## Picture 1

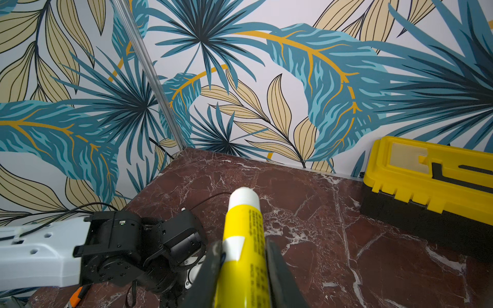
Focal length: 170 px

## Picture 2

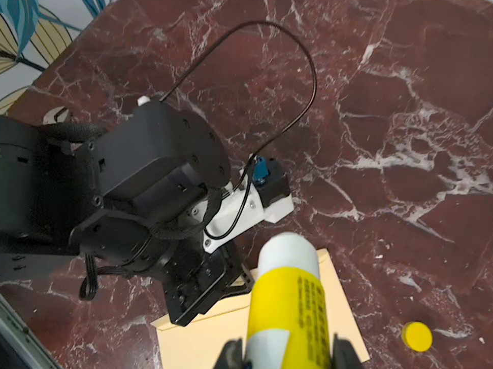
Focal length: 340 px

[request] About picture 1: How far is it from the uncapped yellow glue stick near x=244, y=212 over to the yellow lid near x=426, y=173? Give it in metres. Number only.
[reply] 0.486
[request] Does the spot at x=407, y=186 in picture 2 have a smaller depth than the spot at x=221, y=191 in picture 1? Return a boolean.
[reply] true
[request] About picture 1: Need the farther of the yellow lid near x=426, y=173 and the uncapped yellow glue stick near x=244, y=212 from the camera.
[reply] yellow lid
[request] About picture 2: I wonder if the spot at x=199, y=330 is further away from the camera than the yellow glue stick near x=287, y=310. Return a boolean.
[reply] true
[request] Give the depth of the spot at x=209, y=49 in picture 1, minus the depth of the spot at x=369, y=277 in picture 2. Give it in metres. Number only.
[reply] 0.226
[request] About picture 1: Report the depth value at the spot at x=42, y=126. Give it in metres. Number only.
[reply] 0.511
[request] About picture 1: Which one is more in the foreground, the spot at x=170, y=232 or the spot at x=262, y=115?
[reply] spot at x=170, y=232
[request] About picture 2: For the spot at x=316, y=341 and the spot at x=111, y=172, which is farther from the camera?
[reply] spot at x=111, y=172
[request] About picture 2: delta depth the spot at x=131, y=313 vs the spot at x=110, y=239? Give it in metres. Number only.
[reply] 0.200
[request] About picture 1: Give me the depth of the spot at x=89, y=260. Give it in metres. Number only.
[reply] 0.209
